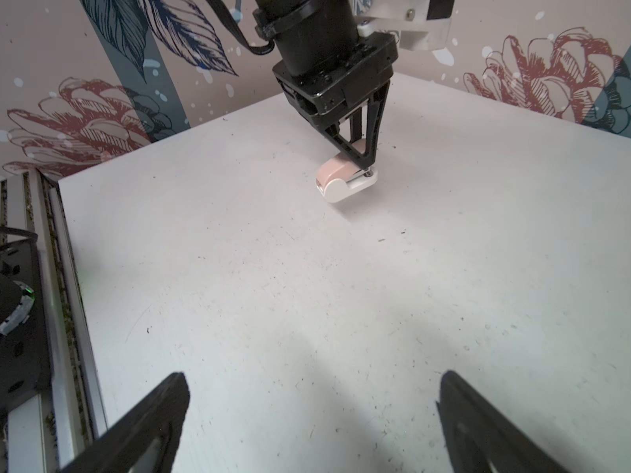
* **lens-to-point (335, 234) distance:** 31.4 cm
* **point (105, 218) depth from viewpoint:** 35.7 cm
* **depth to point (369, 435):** 18.9 cm
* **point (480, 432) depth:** 7.2 cm
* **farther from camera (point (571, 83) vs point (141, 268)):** point (571, 83)
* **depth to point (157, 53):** 48.3 cm
